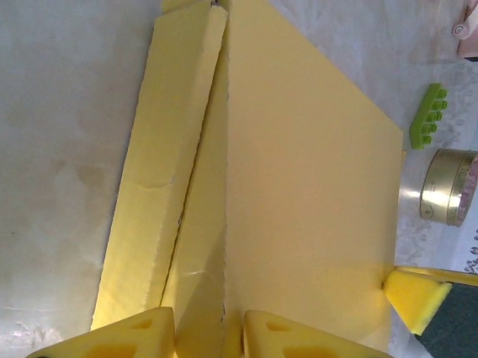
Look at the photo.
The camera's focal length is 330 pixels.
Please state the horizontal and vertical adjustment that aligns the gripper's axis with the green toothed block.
right 8.7 inches, up 0.3 inches

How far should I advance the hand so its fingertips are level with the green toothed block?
about 10.6 inches

